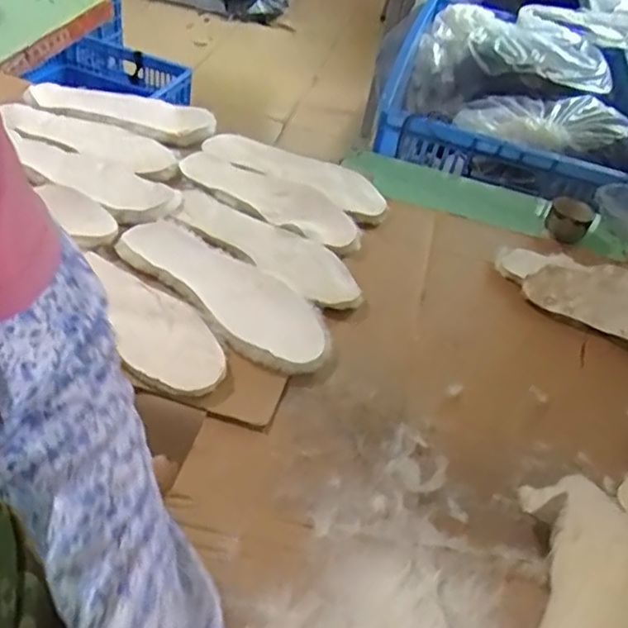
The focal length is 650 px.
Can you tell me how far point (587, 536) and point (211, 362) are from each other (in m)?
0.365

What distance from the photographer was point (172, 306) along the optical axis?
697 millimetres

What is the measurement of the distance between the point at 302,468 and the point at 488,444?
0.200m

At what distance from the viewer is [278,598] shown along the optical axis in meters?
0.467

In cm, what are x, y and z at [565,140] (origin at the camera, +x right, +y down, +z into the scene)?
(41.8, -28.7, 107.1)

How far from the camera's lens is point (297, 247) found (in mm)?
809

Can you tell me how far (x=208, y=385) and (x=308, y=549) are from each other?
195mm

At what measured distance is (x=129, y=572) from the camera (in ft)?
1.087

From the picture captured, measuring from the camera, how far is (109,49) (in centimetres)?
202.4

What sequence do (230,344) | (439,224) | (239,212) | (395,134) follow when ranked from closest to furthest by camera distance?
1. (230,344)
2. (239,212)
3. (439,224)
4. (395,134)

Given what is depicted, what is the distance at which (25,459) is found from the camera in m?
0.347

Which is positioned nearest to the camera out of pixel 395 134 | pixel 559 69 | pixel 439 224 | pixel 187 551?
pixel 187 551

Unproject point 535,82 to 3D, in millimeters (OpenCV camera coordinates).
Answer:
(440, -461, 1284)

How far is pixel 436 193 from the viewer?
1077mm

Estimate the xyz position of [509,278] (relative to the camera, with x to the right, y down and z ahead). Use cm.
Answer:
(25.6, -4.6, 84.4)

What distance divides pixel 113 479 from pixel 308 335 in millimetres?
365

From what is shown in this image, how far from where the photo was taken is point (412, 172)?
1075 mm

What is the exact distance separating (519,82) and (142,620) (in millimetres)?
1221

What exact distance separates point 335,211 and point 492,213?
397mm

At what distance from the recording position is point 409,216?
0.942 metres

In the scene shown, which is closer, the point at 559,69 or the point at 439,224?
the point at 439,224

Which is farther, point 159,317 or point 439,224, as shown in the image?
point 439,224

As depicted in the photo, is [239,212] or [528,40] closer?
[239,212]
